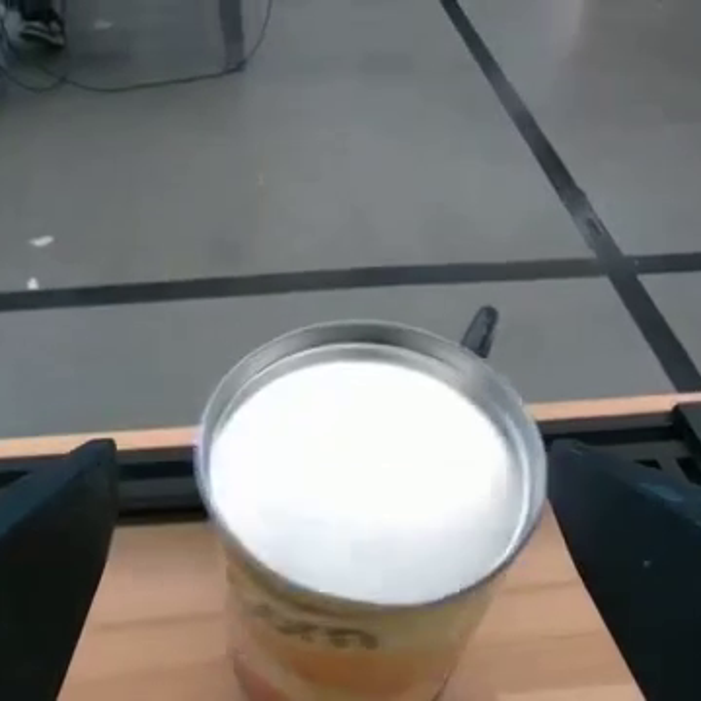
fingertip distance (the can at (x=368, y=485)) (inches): 0.7
